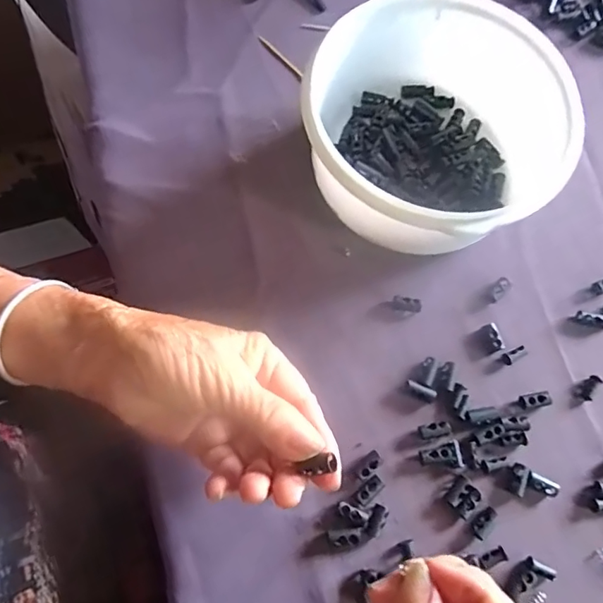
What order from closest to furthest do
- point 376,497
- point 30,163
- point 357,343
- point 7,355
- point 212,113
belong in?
point 7,355
point 376,497
point 357,343
point 212,113
point 30,163

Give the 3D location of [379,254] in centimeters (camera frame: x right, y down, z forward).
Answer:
(5.3, -3.2, 33.6)

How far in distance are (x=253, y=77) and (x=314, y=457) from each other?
0.948ft

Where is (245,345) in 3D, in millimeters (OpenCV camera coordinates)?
(-29, 23, 256)

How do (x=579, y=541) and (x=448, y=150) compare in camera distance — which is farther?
(x=448, y=150)

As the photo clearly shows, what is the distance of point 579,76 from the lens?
37.8 cm

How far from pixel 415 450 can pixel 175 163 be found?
249mm

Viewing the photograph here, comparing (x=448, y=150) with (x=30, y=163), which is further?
(x=30, y=163)

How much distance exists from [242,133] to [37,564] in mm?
306

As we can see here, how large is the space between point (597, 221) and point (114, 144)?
1.127ft

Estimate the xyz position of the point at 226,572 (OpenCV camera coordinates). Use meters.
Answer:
(-0.042, 0.150, 0.275)

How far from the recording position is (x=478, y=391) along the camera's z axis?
1.021 feet

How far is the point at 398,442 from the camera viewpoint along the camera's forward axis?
0.30 metres

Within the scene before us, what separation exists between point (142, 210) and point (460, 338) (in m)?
0.23

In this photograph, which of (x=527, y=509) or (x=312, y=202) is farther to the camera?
(x=312, y=202)

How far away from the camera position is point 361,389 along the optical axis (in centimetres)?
31.3

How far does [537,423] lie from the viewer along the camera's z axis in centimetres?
30.8

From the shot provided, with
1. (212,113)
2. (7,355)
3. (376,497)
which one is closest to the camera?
(7,355)

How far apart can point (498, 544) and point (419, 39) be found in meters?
0.33

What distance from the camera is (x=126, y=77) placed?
0.37m

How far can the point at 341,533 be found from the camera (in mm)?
283

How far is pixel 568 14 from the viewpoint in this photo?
0.40 m

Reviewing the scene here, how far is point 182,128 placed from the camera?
357 mm
